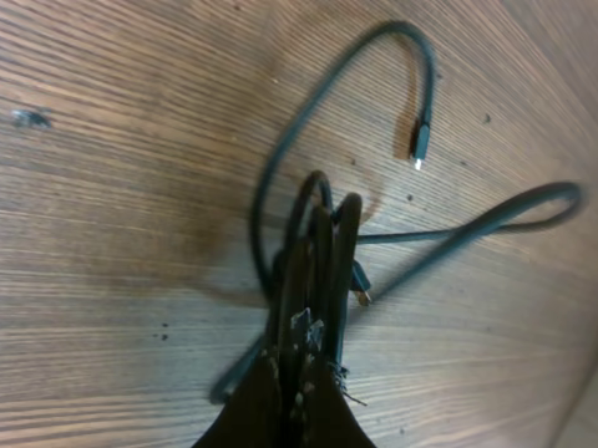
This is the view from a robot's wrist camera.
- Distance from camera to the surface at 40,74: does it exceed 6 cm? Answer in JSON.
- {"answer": true}
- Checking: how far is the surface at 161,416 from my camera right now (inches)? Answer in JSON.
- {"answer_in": 8.6}
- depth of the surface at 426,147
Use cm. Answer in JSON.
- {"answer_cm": 26.4}
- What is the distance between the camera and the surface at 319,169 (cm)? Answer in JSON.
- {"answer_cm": 22.1}
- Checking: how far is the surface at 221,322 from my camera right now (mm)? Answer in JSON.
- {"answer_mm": 219}
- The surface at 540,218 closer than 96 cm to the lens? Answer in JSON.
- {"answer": true}
